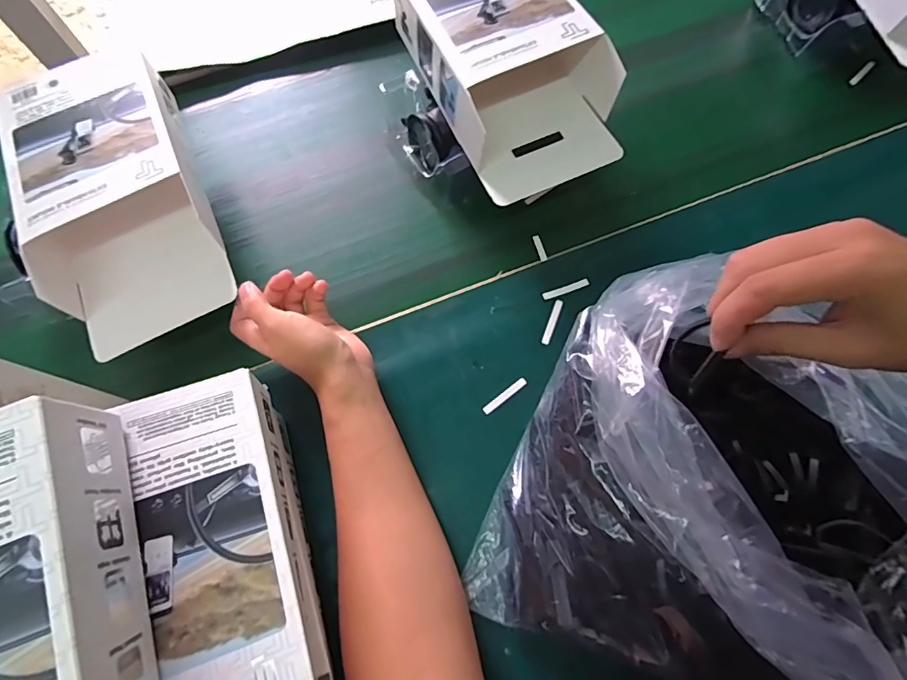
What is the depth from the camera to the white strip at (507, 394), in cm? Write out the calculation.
Opposite edges: (483, 413), (526, 380)
Physical size across the view ≈ 4.8 cm
Size in the image = √((526 - 483)² + (413 - 380)²) = 54 px
Focal length ≈ 480 px
Depth = focal length × physical size / size in the image = 480 × 4.8 / 54 = 42.7 cm
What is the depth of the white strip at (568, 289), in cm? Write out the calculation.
Opposite edges: (542, 298), (589, 281)
Physical size across the view ≈ 4.8 cm
Size in the image = √((589 - 542)² + (298 - 281)²) = 50 px
Depth = focal length × physical size / size in the image = 480 × 4.8 / 50 = 46.1 cm
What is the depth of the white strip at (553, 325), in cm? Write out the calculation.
Opposite edges: (560, 299), (544, 345)
Physical size across the view ≈ 4.5 cm
Size in the image = √((560 - 544)² + (345 - 299)²) = 49 px
Depth = focal length × physical size / size in the image = 480 × 4.5 / 49 = 44.1 cm
